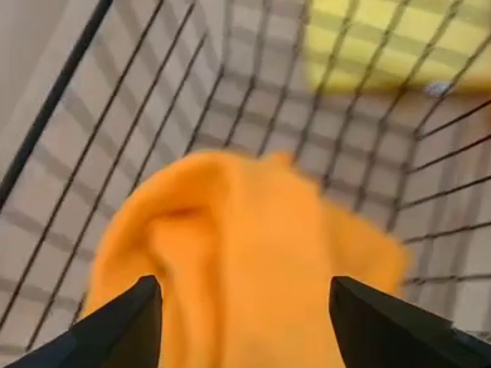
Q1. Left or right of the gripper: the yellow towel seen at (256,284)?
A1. right

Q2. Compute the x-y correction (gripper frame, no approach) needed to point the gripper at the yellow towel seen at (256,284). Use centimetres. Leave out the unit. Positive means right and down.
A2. [1.5, 4.4]

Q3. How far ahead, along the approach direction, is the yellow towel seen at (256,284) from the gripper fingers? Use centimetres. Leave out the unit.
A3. 9.7

